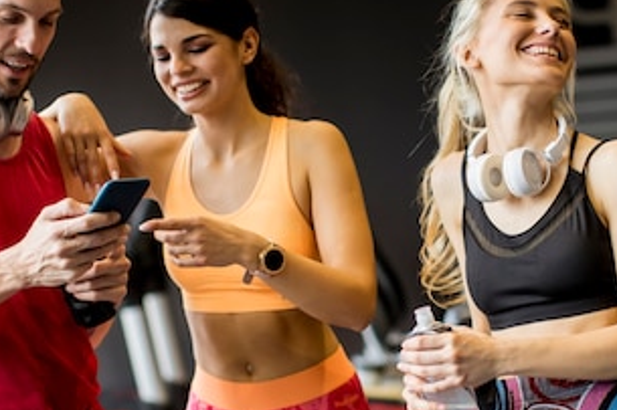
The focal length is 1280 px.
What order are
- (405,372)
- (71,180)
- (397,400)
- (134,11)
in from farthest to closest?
1. (134,11)
2. (397,400)
3. (71,180)
4. (405,372)

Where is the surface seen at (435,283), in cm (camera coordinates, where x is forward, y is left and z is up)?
(228, -23, -14)

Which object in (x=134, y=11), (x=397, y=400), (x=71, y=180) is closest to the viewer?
(x=71, y=180)

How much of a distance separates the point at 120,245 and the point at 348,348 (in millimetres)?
5368

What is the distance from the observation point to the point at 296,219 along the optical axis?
87.8 inches

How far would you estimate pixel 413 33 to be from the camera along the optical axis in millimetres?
6866

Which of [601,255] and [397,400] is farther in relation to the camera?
[397,400]

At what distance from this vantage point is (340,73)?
6.92 metres

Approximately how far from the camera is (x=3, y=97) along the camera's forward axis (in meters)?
1.95

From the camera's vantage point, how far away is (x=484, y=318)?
2017 mm

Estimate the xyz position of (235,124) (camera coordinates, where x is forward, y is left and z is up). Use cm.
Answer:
(232, 13, 15)

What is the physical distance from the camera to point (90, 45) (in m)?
7.12

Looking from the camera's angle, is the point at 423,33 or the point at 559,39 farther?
the point at 423,33

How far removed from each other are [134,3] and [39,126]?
16.6ft

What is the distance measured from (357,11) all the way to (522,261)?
5.14 metres

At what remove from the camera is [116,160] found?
2.30 meters

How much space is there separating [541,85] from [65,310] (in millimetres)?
814

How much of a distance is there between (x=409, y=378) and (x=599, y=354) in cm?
27

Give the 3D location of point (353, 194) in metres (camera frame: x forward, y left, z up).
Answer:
(2.26, -0.08, 0.02)

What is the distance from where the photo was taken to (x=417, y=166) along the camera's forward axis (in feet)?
22.7

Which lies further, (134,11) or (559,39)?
(134,11)

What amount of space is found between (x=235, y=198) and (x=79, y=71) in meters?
5.04

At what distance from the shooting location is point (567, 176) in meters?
1.92
